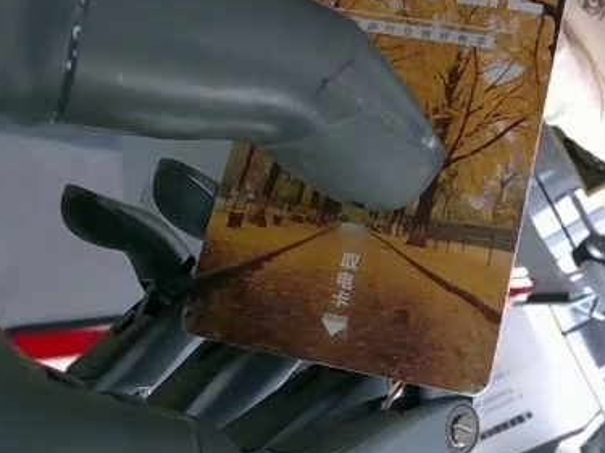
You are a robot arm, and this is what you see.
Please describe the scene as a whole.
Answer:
A dark grey robotic hand holds a card printed with a path lined by golden autumn trees and white Chinese characters. Behind it is a pale grey surface with something red at the left edge. Several blurred white, black and red items appear on the right.
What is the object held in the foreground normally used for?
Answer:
As its printed Chinese label indicates, it is normally placed in a wall slot to switch on the electricity in a room, such as a hotel room.
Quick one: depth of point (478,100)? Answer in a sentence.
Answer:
The camera is 128 mm from point (478,100).
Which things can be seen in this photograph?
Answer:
The photograph shows dark grey robotic fingers, a printed card with an autumn scene, a red and white item at the left edge, and a blurred, cluttered background.
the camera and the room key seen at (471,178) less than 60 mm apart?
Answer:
nope
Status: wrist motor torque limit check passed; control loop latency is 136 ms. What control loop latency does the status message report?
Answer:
The status message reports a control loop latency of 136 ms.
